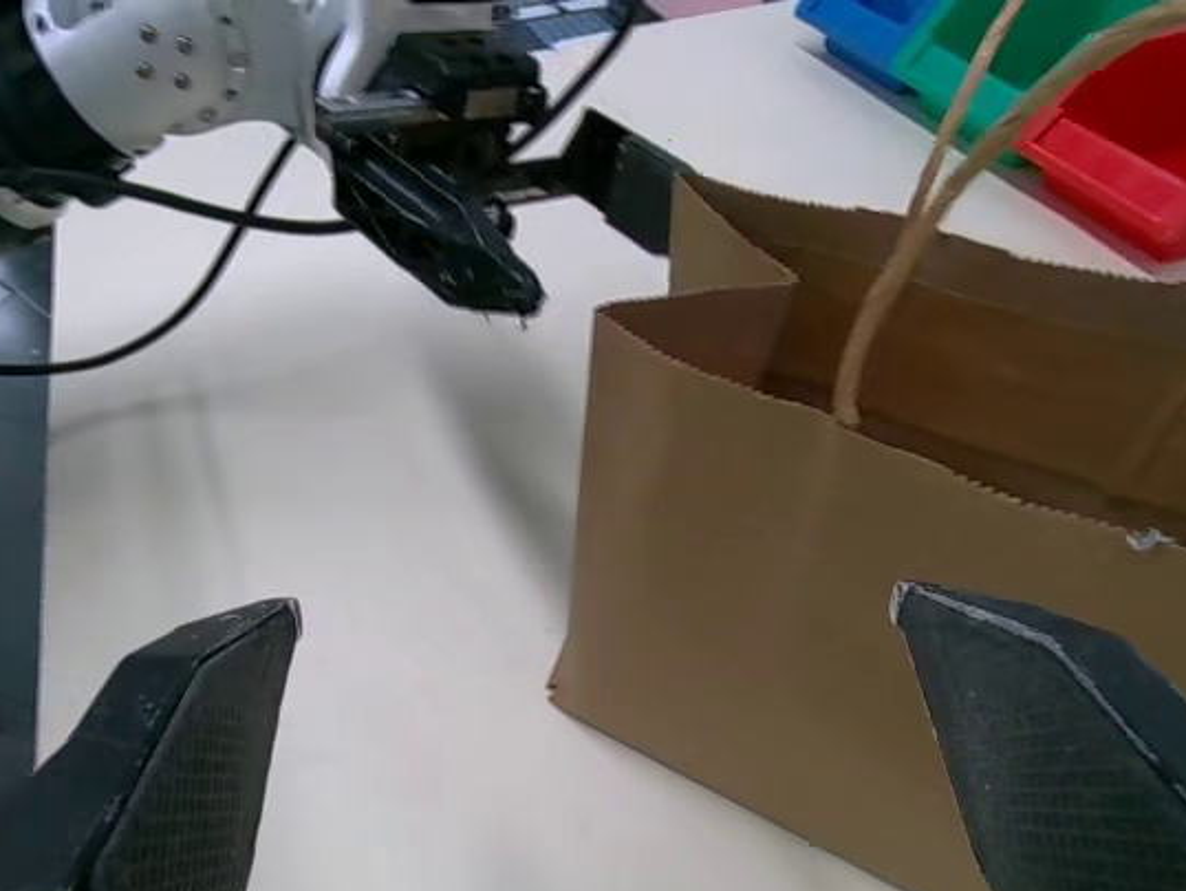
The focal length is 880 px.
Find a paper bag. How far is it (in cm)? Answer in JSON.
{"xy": [750, 530], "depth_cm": 19.0}
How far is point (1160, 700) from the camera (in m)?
0.069
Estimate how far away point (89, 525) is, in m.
0.350
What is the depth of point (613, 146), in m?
0.288
